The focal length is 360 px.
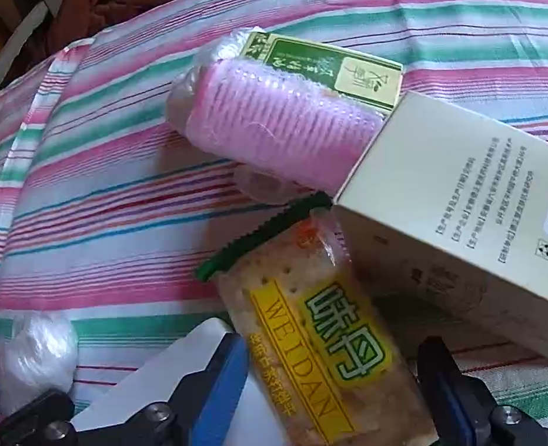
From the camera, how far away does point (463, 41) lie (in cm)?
17.2

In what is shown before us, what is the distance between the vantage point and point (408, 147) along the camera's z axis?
0.325 feet

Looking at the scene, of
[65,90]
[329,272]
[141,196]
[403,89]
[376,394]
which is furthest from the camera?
[65,90]

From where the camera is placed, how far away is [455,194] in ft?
0.290

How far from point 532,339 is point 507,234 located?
0.155ft

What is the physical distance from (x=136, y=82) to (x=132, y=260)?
14.6 centimetres

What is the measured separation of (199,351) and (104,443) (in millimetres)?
59

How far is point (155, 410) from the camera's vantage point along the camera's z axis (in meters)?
0.078

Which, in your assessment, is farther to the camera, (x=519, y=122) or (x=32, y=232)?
(x=32, y=232)

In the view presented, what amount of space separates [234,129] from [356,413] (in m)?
0.102

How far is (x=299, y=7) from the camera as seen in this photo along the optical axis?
0.226 meters

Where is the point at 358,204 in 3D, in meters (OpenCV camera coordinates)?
(0.023, -0.005, 0.095)

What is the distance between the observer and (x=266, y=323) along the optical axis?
0.122m

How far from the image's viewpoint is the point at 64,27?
0.423 m

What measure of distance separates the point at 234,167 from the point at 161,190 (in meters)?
0.043

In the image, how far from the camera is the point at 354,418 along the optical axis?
9.9 cm

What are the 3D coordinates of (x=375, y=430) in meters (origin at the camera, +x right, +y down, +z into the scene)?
(0.030, 0.064, 0.095)

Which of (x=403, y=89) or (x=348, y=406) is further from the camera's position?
(x=403, y=89)

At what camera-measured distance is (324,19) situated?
212 mm

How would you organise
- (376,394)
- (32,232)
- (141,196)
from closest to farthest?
(376,394) → (141,196) → (32,232)

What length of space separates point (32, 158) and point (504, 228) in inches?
14.06

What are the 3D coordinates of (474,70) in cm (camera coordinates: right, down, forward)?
(10.5, -8.6, 16.2)

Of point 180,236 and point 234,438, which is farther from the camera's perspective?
point 180,236
